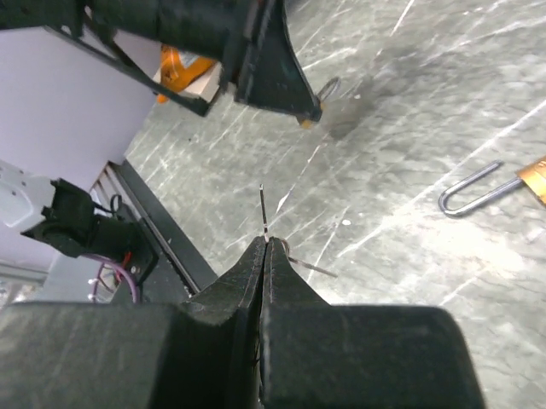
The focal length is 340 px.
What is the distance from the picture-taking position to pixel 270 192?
15.39 inches

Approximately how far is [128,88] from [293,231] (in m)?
0.581

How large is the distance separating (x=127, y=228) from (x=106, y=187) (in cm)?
24.3

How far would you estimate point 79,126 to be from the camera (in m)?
0.703

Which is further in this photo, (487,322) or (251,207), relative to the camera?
(251,207)

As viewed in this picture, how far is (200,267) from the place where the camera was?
42.3cm

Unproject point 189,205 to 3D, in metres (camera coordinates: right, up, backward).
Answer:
(-0.131, -0.004, -0.490)

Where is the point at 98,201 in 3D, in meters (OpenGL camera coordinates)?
(-0.387, 0.003, -0.714)

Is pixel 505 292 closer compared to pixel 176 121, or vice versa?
pixel 505 292

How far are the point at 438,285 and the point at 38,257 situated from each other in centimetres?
83.9

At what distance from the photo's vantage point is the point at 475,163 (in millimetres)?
257

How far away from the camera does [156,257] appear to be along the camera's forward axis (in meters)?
0.489

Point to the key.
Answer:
[264, 211]

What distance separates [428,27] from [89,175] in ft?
2.393

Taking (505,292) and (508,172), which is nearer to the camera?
(505,292)

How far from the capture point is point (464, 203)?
0.823 ft

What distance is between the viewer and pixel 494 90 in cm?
26.8

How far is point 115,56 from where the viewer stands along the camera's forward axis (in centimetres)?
53.5
